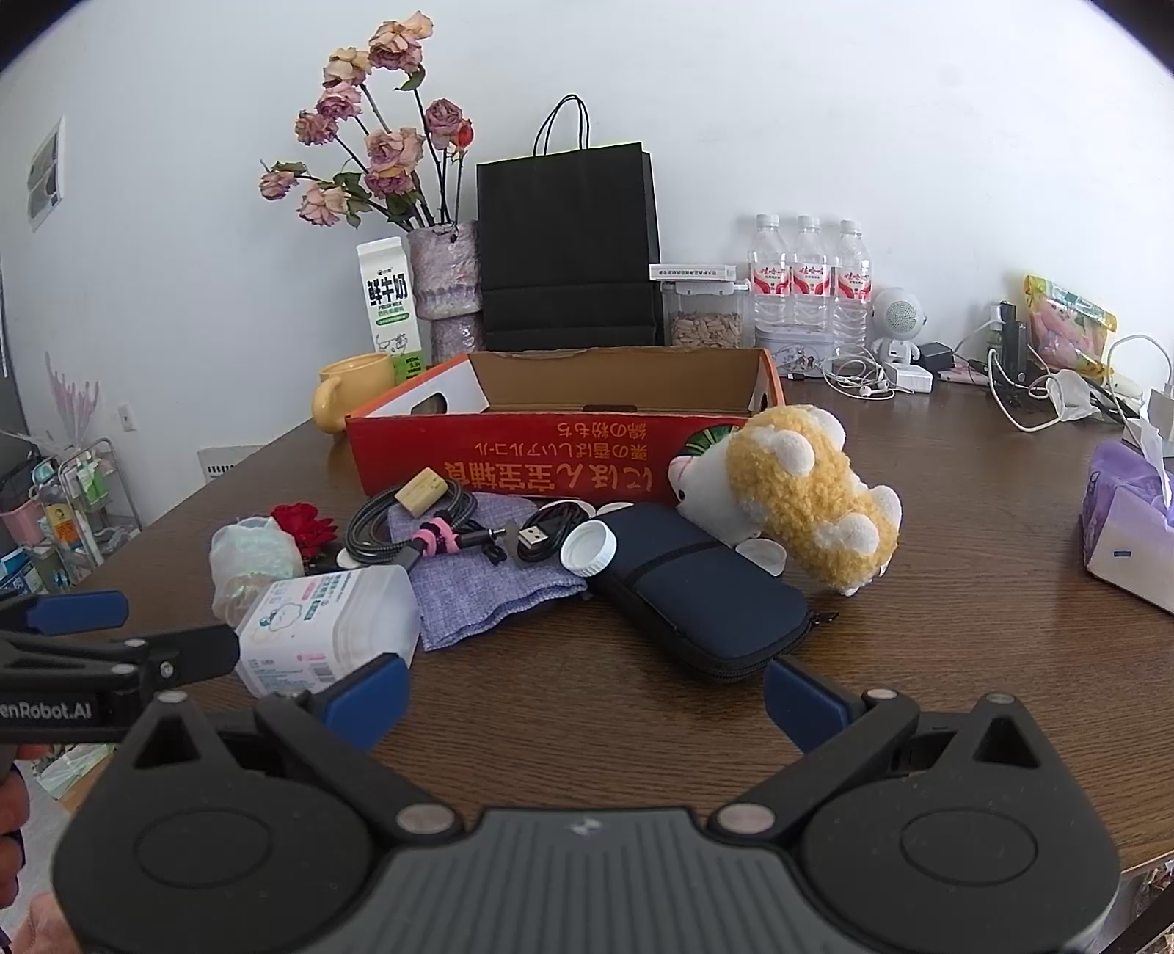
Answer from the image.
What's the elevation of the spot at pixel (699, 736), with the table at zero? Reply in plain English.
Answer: The spot at pixel (699, 736) is 0 millimetres above the table.
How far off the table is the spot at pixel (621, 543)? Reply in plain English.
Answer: Relative to the table, the height of the spot at pixel (621, 543) is 32 millimetres.
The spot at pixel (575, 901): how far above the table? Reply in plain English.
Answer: Measured up from the table, the spot at pixel (575, 901) is at 130 millimetres.
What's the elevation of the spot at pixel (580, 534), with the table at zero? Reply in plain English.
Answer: Measured up from the table, the spot at pixel (580, 534) is at 33 millimetres.
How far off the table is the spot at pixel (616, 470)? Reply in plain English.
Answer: Measured up from the table, the spot at pixel (616, 470) is at 33 millimetres.
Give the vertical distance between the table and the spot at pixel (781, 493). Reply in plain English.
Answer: Measured up from the table, the spot at pixel (781, 493) is at 66 millimetres.
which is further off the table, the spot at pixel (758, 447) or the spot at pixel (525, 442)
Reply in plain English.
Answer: Of the spot at pixel (758, 447) and the spot at pixel (525, 442), the spot at pixel (758, 447) is higher.
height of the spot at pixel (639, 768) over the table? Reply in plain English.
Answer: Measured up from the table, the spot at pixel (639, 768) is at 0 millimetres.
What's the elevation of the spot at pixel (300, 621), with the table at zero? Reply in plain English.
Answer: The spot at pixel (300, 621) is 44 millimetres above the table.
